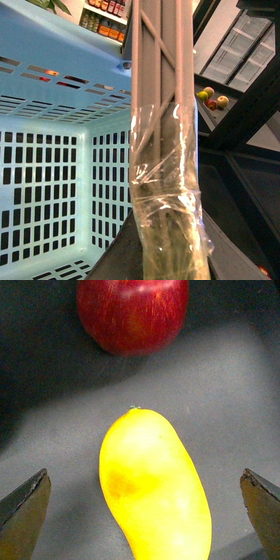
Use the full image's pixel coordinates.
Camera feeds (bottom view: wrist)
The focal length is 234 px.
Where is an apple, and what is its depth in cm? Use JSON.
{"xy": [133, 309], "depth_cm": 12.3}
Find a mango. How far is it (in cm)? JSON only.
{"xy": [154, 473], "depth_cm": 12.5}
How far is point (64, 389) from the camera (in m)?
0.176
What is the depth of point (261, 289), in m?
0.206
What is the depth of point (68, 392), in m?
0.176
